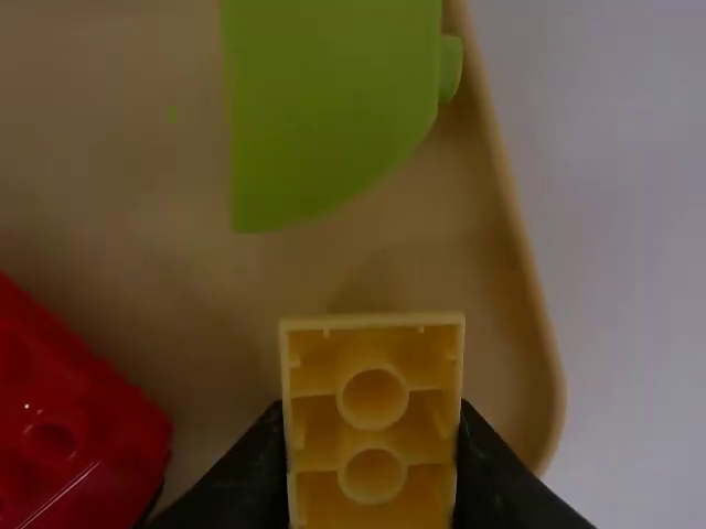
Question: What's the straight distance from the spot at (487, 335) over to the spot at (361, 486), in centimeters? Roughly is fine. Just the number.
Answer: 5

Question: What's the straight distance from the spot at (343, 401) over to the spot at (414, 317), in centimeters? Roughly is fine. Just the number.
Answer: 2

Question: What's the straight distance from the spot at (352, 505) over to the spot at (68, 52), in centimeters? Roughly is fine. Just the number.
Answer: 10

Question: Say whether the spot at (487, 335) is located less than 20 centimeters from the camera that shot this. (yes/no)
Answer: Yes

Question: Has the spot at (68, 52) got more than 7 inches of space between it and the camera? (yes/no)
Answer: No

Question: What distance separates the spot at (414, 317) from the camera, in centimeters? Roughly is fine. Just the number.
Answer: 8

